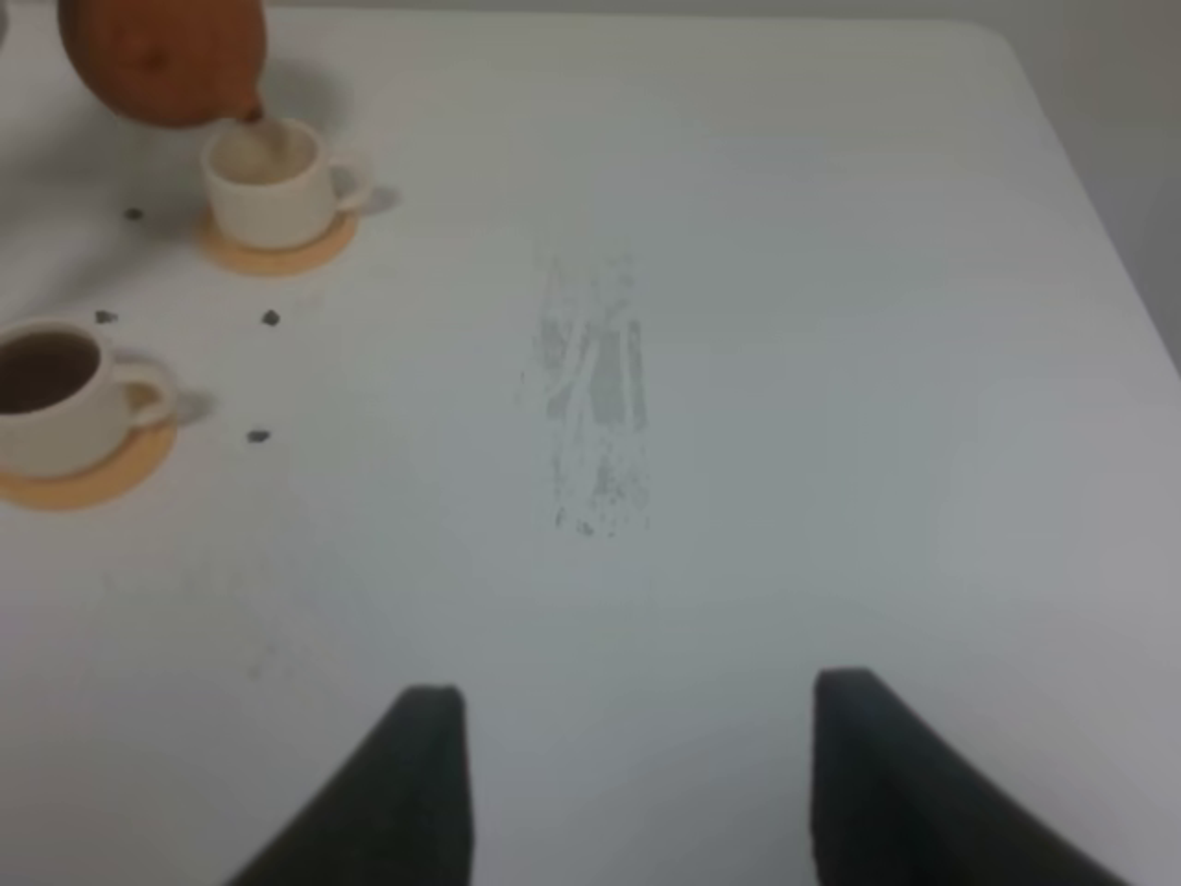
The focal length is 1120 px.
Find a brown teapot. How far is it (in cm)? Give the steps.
Pixel: (167, 63)
Endpoints: (72, 63), (262, 63)
Size in the image = 262 - 72 = 190 px
Real size: about 7.0 cm
Depth = focal length * real size / size in the image = 1120 * 7.0 / 190 = 41.3 cm
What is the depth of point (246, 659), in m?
0.392
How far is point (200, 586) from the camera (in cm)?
41.1
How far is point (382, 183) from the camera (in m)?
0.572
